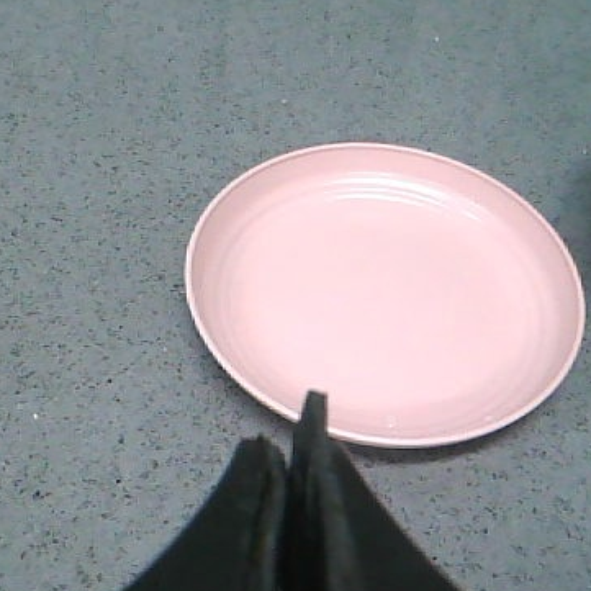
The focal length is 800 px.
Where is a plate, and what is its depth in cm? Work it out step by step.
Pixel: (372, 275)
Edges: (193, 231), (573, 358)
Apparent size = √((573 − 193)² + (358 − 231)²) = 401 px
Actual size ≈ 19.3 cm
Depth = focal length × actual size / apparent size = 800 × 19.3 / 401 = 38.5 cm
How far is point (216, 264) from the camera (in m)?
0.411
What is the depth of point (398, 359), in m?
0.393
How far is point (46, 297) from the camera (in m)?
0.408
